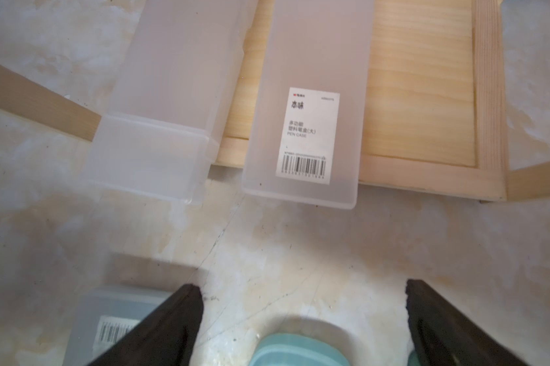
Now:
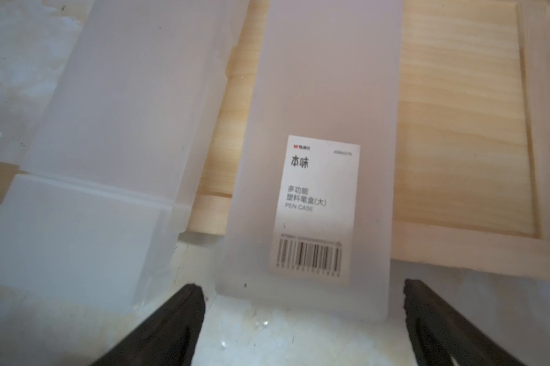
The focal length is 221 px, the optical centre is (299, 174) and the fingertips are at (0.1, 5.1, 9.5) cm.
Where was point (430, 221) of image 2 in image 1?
[395, 156]
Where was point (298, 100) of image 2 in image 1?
[297, 63]
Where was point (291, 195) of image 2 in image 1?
[291, 127]
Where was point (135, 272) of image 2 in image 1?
[185, 178]
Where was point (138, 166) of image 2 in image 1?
[185, 110]
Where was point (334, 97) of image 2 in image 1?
[323, 61]
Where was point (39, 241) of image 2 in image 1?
[121, 157]
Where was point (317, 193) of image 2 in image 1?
[309, 125]
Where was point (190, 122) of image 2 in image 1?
[219, 80]
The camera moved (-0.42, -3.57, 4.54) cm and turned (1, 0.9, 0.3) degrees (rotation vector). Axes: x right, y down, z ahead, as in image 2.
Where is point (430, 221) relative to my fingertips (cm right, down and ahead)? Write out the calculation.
Same point in image 1: (395, 156)
Lens distortion: small, but non-square pixels can throw off triangulation
Depth ≈ 12.7 cm
Right of the camera ≈ 7.5 cm
Down from the camera ≈ 2.5 cm
From the fingertips = (right, down, depth) - fingertips = (7.5, 2.5, 12.7) - (0.1, 5.1, 9.5) = (7.4, -2.6, 3.2) cm
Would closing now pinch that exact spot? no
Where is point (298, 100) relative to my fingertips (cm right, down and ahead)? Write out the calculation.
Same point in image 1: (297, 63)
Lens distortion: small, but non-square pixels can throw off triangulation
Depth ≈ 11.5 cm
Right of the camera ≈ -0.1 cm
Down from the camera ≈ -3.6 cm
From the fingertips = (right, down, depth) - fingertips = (-0.1, -3.6, 11.5) - (0.1, 5.1, 9.5) = (-0.2, -8.7, 2.0) cm
Would closing now pinch that exact spot? no
